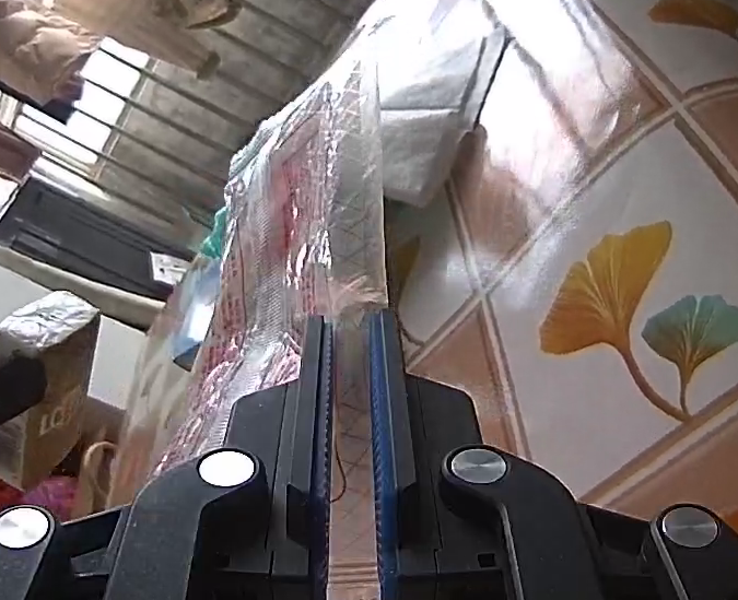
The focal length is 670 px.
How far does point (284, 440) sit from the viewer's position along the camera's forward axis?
94 millimetres

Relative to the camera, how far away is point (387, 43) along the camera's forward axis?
1.500ft

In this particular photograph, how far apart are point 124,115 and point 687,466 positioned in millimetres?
2762

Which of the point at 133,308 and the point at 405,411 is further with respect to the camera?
the point at 133,308

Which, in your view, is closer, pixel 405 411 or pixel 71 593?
pixel 71 593

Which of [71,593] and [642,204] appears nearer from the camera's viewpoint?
[71,593]

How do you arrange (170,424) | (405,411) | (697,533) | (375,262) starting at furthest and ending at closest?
(170,424) > (375,262) > (405,411) > (697,533)

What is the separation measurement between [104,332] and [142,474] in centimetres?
123.5

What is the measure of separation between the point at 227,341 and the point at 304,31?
2468 millimetres

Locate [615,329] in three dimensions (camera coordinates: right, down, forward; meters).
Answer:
(0.072, 0.010, 0.188)

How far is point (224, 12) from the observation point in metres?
2.232

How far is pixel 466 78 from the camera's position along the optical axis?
12.41 inches

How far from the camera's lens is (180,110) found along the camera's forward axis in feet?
8.465

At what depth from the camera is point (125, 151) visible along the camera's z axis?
105.32 inches

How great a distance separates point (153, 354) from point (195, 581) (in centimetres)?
70.1

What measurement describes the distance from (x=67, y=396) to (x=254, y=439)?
19.5 cm

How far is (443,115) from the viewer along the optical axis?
0.303 m

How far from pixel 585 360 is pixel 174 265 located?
196.6cm

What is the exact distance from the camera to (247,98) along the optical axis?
8.458 ft

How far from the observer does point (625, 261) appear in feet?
0.634

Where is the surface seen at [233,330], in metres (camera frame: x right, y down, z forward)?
(-0.037, 0.009, 0.181)

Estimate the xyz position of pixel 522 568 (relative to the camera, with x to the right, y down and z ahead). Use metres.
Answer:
(0.016, 0.030, 0.068)

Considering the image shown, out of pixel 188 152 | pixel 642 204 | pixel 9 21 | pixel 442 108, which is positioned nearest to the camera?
pixel 642 204
